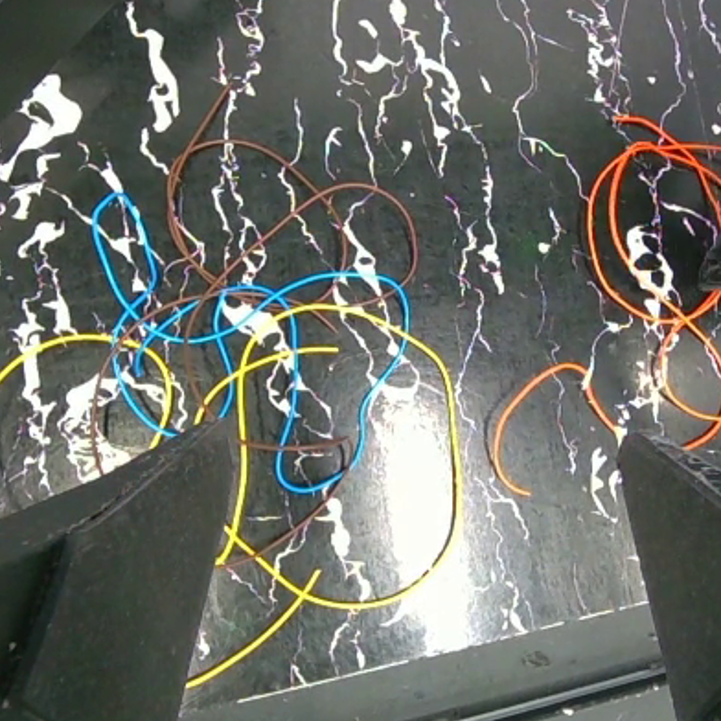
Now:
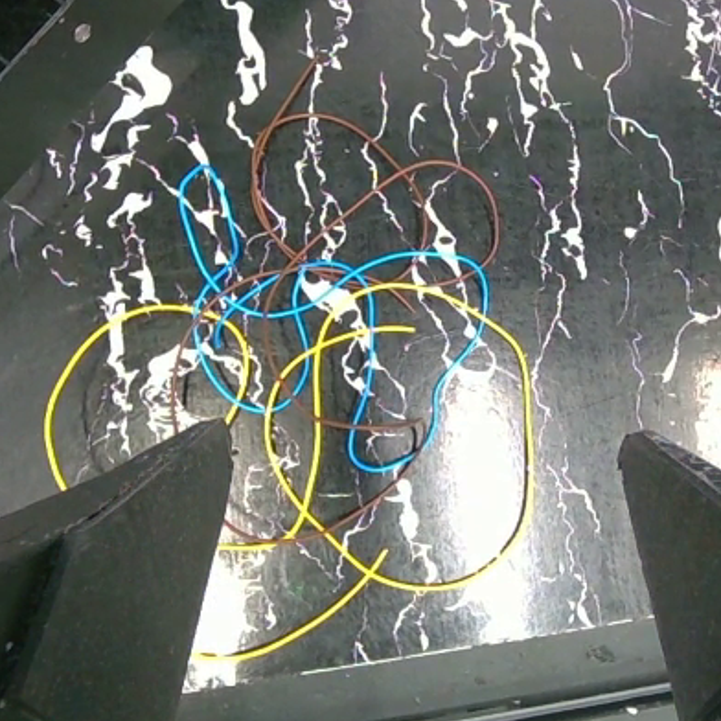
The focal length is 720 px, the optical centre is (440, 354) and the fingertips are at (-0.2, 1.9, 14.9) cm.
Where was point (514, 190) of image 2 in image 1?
[430, 210]
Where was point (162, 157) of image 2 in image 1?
[74, 185]
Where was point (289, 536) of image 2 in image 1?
[219, 562]
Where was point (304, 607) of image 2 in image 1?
[237, 634]
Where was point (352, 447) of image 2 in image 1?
[280, 469]
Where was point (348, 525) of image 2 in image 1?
[279, 547]
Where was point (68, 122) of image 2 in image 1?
out of view
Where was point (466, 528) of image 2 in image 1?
[397, 543]
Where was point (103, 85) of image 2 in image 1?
[9, 114]
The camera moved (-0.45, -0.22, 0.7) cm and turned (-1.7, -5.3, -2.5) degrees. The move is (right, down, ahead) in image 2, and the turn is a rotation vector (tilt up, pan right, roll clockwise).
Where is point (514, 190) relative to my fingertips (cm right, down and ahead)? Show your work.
In image 1: (430, 210)
Lens distortion: small
Corrected for the turn = (430, 210) rotated by (1.7, 5.3, 2.5) degrees = (504, 188)
Parallax in x = 504 - 514 = -10 px
Pixels from centre = 504 - 440 = 64 px
Depth = (focal length × move right - pixels from centre × move ahead) / parallax = (720 × (-0.45) - 64 × 0.7) / (-10) = (-324 - 44.8) / (-10) = -368.8 / (-10) = 36.9 cm
Right of the camera = (x - centre x) × depth / focal length = (514 - 440) × 36.9 / 720 = 3.8 cm
Down from the camera = (y - centre y) × depth / focal length = (190 - 354) × 36.9 / 720 = -8.4 cm
From the fingertips = (right, down, depth) - fingertips = (3.8, -8.4, 36.9) - (-0.2, 1.9, 14.9) = (4.0, -10.3, 22.0) cm
Is that point where the fingertips would close? no
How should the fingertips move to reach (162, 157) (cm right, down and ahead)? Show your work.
In image 1: (74, 185)
Lens distortion: small
Corrected for the turn = (74, 185) rotated by (1.7, 5.3, 2.5) degrees = (160, 156)
Parallax in x = 160 - 162 = -2 px, too small to triangulate
Depth by eye ≈ 34.1 cm
Right of the camera ≈ -13.3 cm
Down from the camera ≈ -9.4 cm
From the fingertips = (right, down, depth) - fingertips = (-13.3, -9.4, 34.1) - (-0.2, 1.9, 14.9) = (-13.1, -11.3, 19.2) cm
Is that point where the fingertips would close? no
